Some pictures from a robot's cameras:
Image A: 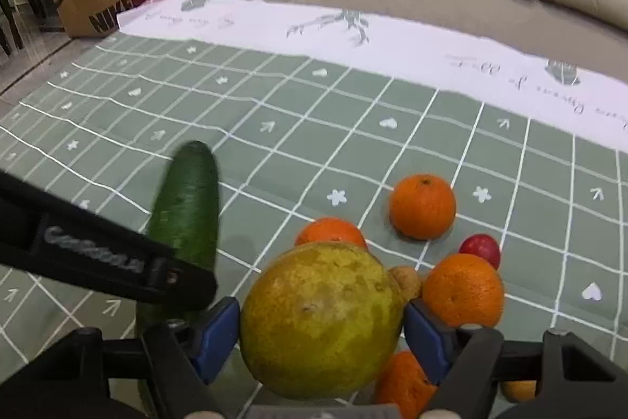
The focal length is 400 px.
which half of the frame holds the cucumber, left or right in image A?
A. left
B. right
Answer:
A. left
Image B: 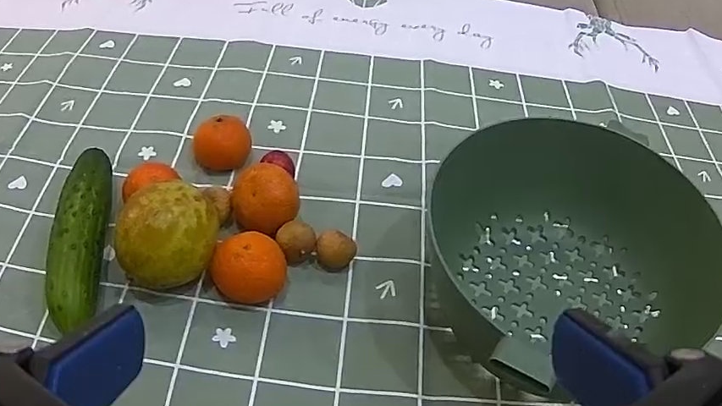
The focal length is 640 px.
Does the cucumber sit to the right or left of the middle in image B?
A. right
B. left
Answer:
B. left
